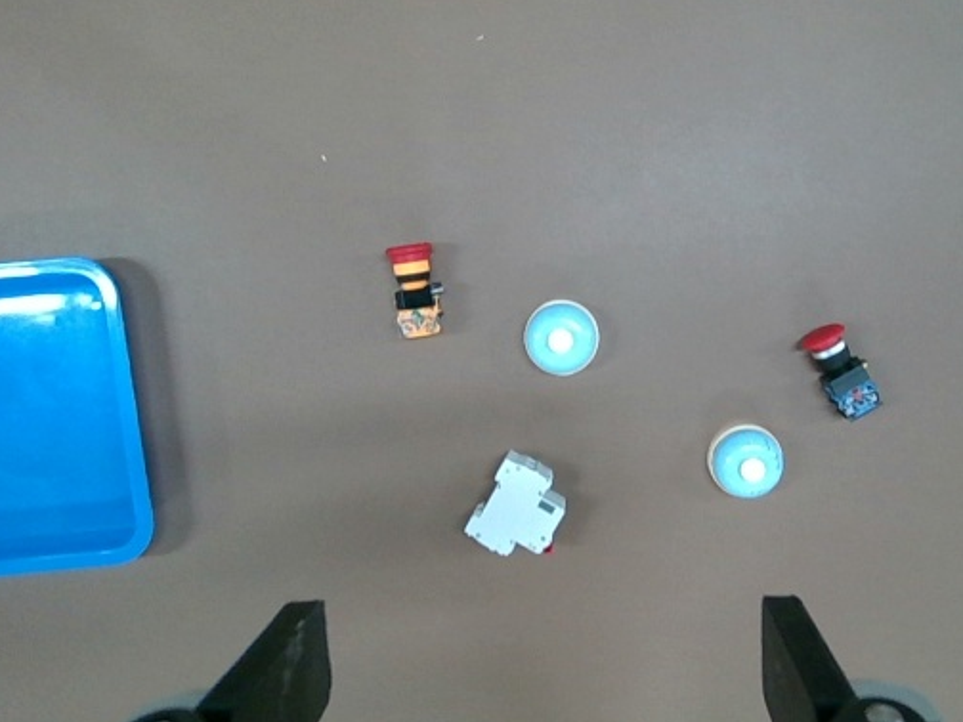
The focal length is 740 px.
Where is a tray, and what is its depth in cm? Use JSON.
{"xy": [64, 493], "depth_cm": 65.0}
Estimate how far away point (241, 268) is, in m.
0.636
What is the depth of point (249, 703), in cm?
11.5
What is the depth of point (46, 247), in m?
0.632
